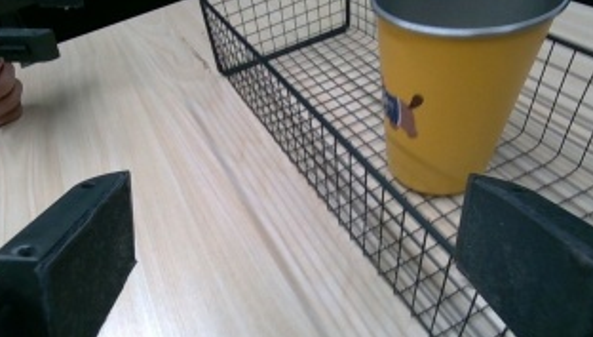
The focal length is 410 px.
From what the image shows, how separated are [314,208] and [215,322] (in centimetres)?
9.3

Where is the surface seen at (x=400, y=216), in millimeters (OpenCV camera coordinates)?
(61, 28, 257)

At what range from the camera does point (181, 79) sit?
40.2 centimetres

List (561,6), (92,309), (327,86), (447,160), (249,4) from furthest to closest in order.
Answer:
(249,4)
(327,86)
(447,160)
(561,6)
(92,309)

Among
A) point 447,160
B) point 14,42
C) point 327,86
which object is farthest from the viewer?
point 327,86

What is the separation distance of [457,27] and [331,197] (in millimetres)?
126

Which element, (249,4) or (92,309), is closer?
(92,309)

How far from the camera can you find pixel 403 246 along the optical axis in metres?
0.24

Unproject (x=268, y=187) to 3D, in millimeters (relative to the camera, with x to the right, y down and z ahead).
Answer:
(-20, 13, 286)

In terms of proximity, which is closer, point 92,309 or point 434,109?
point 92,309

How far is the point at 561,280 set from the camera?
7.3cm

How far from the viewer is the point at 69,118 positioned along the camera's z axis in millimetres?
375

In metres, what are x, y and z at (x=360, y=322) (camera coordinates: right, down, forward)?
(0.031, 0.077, 0.213)

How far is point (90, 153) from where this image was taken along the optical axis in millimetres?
333

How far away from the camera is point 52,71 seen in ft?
1.48

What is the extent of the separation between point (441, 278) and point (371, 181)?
0.250ft

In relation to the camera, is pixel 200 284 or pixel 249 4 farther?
pixel 249 4

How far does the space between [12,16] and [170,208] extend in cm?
24.8

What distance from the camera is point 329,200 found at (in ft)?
0.89

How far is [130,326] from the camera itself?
220 millimetres

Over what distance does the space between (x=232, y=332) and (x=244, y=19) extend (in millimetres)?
375

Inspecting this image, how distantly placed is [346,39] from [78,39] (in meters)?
0.34

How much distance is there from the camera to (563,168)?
0.892ft
